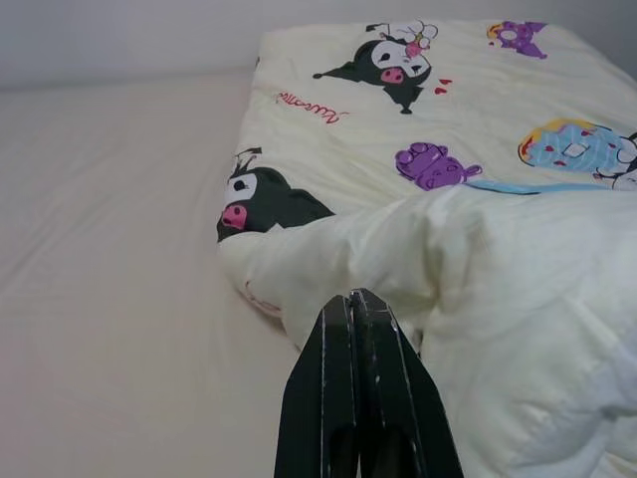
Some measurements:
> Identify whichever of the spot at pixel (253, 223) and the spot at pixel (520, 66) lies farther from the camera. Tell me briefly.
The spot at pixel (520, 66), I'd say.
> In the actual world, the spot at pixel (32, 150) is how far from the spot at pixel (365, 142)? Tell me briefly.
Just about 68.3 cm.
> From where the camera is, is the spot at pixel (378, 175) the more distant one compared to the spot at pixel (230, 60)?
no
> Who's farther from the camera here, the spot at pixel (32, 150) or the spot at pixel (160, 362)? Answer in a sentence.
The spot at pixel (32, 150) lies farther out.
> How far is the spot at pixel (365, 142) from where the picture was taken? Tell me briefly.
About 62.9 cm from the camera.
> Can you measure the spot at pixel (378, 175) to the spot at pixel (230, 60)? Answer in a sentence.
I get 55.0 cm.
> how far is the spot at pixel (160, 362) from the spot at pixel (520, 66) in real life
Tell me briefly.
~73.2 cm
